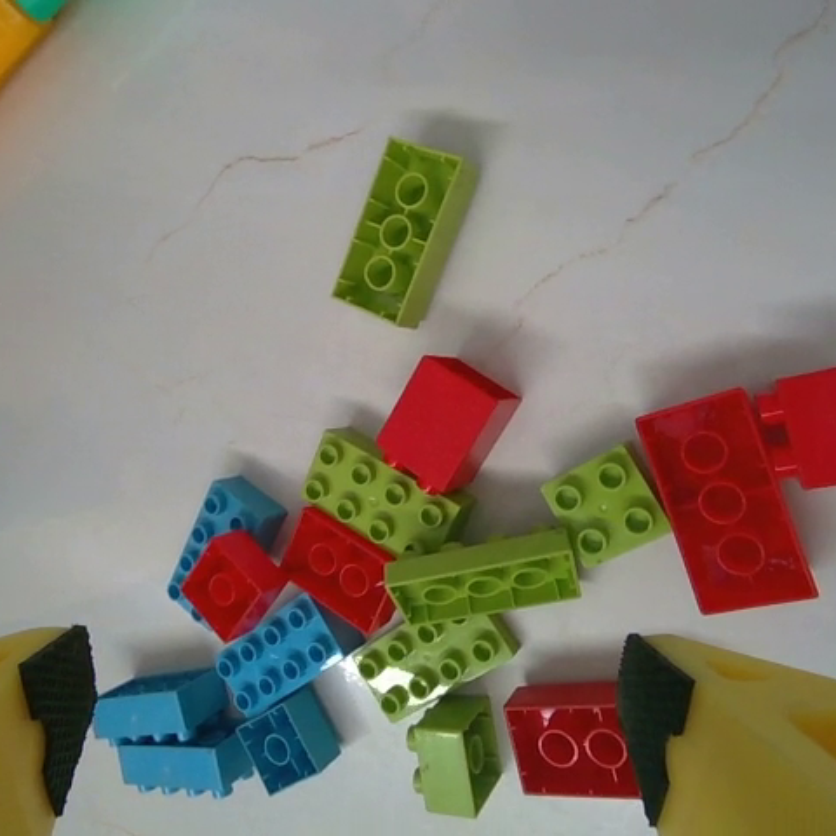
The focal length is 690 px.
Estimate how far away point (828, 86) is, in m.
0.206
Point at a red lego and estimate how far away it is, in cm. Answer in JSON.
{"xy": [716, 479], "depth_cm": 20.7}
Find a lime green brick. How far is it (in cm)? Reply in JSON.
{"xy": [410, 666], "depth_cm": 27.3}
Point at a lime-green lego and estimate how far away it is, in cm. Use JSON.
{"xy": [422, 192], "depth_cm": 25.9}
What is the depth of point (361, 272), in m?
0.267
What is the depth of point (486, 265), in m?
0.260
